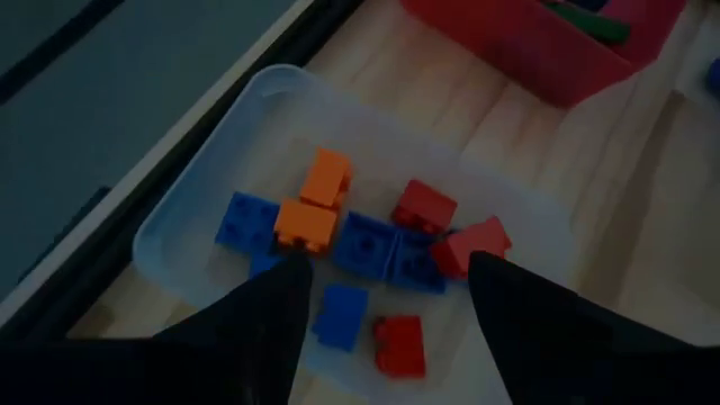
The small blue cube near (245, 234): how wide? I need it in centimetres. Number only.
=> 3.0
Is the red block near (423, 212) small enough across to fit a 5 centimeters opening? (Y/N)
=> Y
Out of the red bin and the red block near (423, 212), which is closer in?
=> red block
